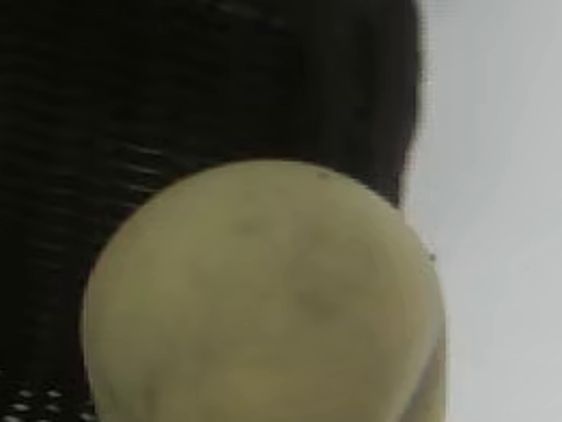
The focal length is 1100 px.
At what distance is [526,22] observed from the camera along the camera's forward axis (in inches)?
11.04

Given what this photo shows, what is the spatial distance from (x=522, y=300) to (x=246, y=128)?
0.09m

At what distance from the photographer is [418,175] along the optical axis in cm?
29.0

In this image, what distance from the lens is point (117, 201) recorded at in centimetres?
30.3

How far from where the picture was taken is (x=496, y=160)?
0.28m

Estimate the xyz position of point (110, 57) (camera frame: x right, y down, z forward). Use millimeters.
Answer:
(-46, -42, 299)

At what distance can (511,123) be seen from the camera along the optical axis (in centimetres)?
28.4

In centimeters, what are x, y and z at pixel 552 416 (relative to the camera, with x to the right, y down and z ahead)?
(7.1, 5.4, 29.1)

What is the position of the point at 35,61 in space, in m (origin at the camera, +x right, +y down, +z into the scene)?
(-0.068, -0.041, 0.303)

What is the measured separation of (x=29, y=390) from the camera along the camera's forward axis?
1.029 ft

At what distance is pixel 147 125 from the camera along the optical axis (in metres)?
0.30

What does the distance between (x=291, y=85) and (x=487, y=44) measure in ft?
0.17

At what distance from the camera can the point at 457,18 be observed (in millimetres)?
283

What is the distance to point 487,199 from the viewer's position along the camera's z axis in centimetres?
28.7
